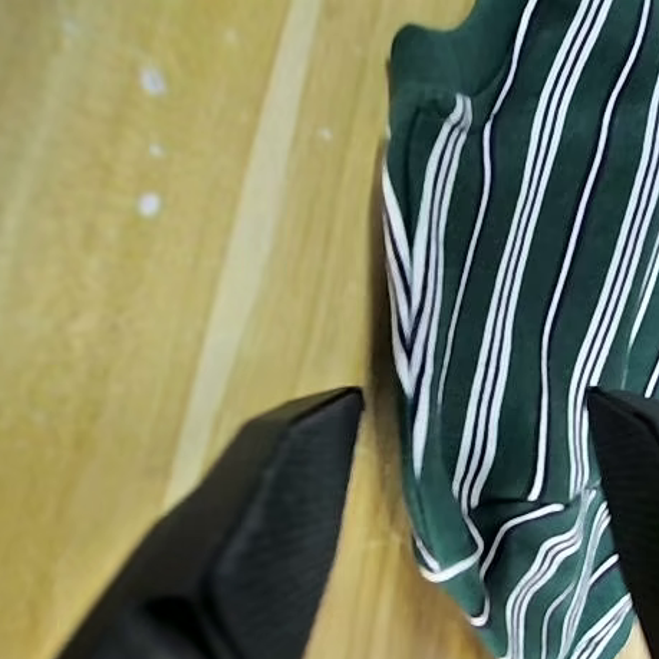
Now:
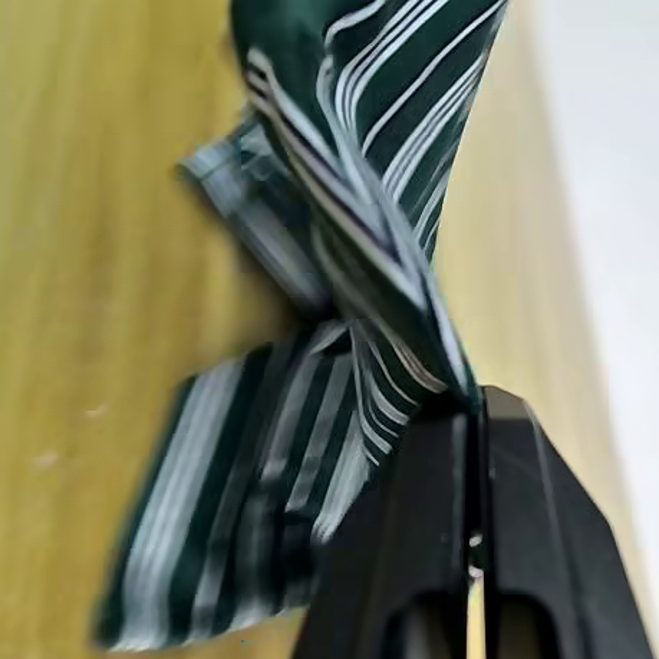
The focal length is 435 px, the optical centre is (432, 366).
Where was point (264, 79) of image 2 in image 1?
moved
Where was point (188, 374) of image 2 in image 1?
moved
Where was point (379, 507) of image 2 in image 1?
on the gripper
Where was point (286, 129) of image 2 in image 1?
moved
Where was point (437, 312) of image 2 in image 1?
moved
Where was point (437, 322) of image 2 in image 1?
moved
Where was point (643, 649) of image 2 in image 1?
on the gripper
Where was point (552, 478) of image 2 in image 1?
on the gripper
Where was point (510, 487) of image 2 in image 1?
on the gripper
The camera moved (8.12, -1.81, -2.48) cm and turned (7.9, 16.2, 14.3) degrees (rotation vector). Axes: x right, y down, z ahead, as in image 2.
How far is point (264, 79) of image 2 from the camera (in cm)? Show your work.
Match in image 1: it moved, so can't triangulate
Depth ≈ 7.3 cm
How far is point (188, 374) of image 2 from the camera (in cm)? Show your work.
Match in image 1: it moved, so can't triangulate
Depth ≈ 17.6 cm
